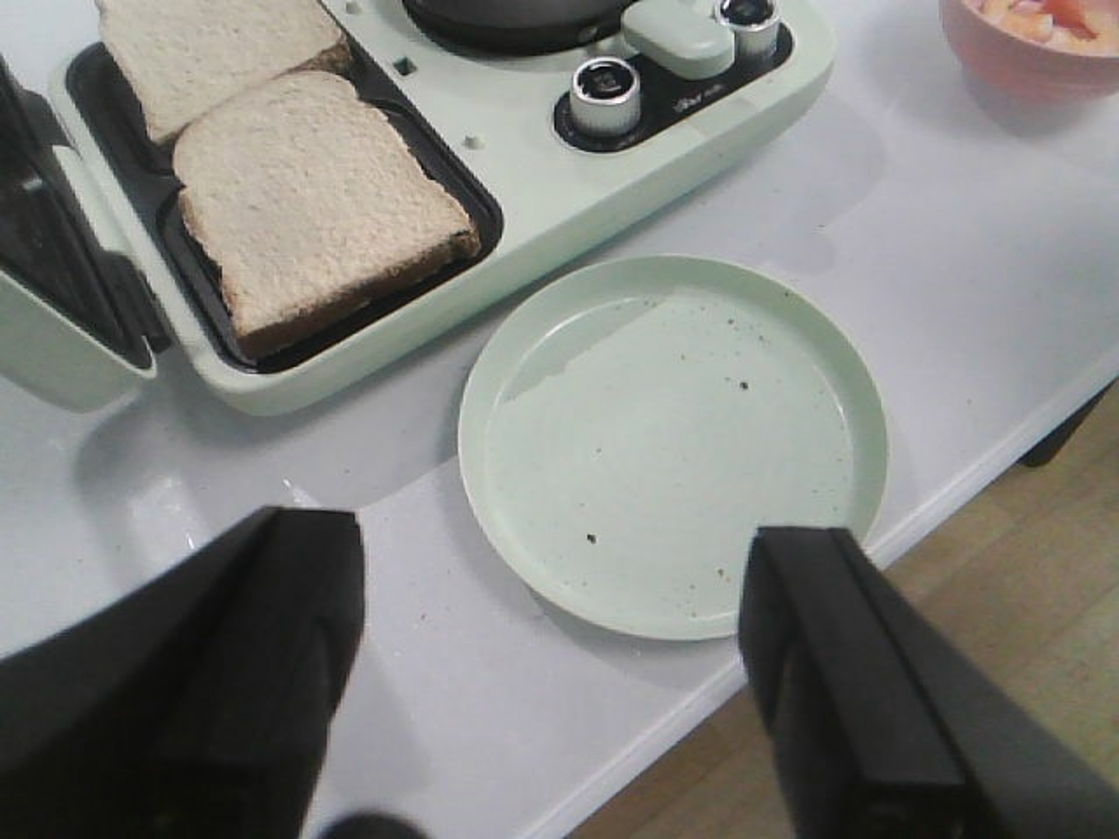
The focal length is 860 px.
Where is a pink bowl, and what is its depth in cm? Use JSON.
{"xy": [1035, 70], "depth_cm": 43.8}
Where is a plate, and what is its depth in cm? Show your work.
Location: (661, 406)
Edge pixels: (504, 561), (826, 320)
Span in pixels = √((826 - 504)² + (561 - 320)²) = 402 px
True span ≈ 18.4 cm
Distance from the camera = focal length · true span / span in pixels = 860 · 18.4 / 402 = 39.4 cm
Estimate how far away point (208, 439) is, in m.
0.405
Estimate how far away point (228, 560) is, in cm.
9.4
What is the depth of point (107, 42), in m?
0.427
